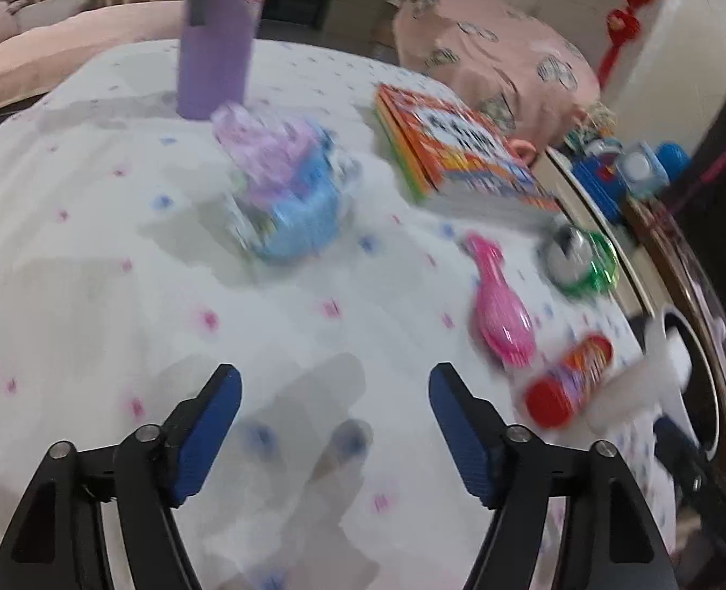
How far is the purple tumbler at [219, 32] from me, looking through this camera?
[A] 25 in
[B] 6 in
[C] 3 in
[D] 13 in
[B]
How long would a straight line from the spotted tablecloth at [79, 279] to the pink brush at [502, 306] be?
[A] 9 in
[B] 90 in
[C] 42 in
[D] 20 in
[A]
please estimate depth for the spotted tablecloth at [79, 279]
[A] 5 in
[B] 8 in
[A]
